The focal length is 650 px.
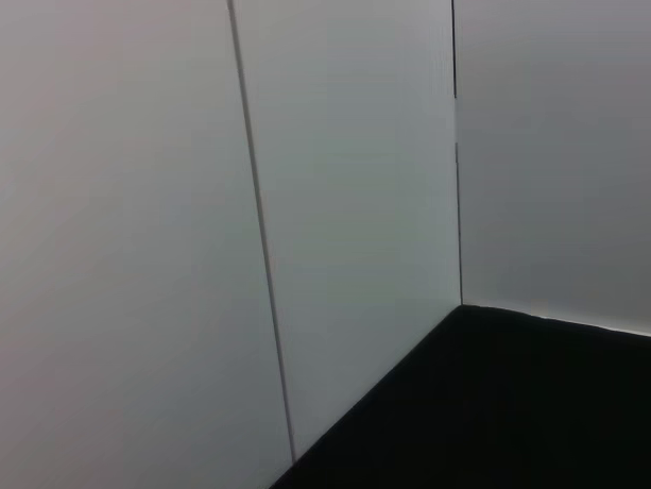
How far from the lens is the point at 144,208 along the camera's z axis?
1.437 feet

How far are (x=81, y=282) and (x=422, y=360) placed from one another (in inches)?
19.12

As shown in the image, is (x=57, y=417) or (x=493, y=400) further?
(x=493, y=400)

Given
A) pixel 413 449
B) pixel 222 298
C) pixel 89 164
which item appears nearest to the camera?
pixel 89 164

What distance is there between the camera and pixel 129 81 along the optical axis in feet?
1.358

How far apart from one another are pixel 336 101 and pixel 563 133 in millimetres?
309

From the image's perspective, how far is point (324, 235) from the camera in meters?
0.621

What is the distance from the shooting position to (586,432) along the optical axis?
0.642 metres

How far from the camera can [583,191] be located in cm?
77.6

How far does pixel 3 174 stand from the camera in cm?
35.5

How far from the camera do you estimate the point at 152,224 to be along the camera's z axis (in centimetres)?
44.5

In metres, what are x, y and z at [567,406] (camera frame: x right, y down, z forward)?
(0.253, 0.170, 0.683)

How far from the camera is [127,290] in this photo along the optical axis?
1.429ft

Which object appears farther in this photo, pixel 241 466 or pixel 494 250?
pixel 494 250

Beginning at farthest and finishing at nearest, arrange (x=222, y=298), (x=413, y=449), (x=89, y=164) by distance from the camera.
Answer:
(x=413, y=449)
(x=222, y=298)
(x=89, y=164)

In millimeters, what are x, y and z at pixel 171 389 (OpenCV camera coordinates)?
(-115, 108, 482)

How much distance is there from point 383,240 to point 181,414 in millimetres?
314

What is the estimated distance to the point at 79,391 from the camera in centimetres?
41.6

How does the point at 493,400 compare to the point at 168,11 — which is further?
the point at 493,400

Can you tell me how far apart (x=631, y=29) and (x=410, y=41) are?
9.01 inches

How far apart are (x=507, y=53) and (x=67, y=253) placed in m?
0.569

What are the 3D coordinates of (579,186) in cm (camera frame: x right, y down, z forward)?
(30.1, -6.9, 77.6)

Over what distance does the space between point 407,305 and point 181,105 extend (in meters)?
0.427
